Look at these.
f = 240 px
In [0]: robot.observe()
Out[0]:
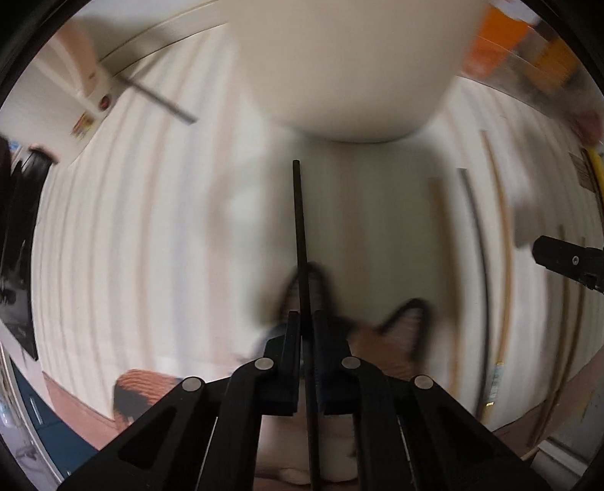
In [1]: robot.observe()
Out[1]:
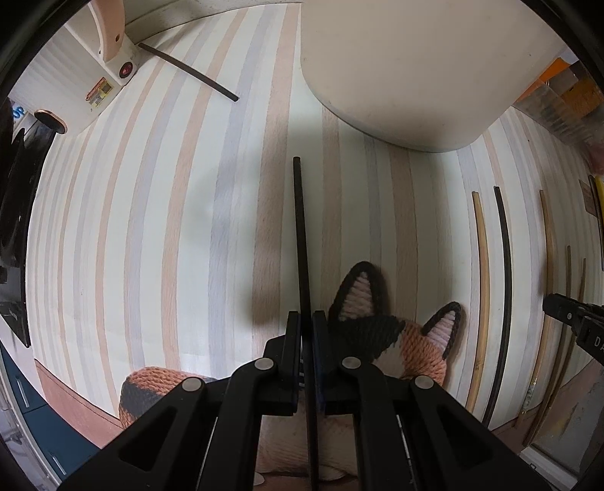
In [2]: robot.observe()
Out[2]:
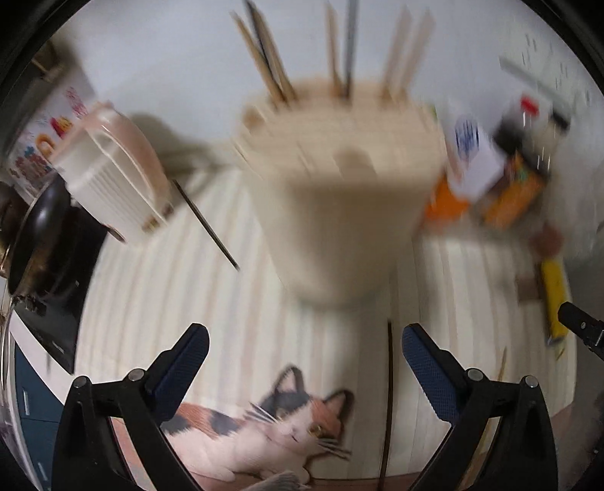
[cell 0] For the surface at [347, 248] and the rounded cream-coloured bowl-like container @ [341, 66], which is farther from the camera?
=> The surface at [347, 248].
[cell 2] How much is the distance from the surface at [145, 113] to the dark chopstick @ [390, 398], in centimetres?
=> 55.4cm.
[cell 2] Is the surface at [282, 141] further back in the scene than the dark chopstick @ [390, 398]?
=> No.
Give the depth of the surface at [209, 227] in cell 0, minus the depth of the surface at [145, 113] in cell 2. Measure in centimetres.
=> -15.2cm.
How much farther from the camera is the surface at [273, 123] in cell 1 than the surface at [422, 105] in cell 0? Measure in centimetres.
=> 3.2cm.
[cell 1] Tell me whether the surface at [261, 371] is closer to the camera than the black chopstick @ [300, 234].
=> Yes.
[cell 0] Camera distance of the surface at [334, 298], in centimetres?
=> 12.1cm.
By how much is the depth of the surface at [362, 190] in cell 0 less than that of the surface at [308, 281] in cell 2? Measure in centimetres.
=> 8.4cm.
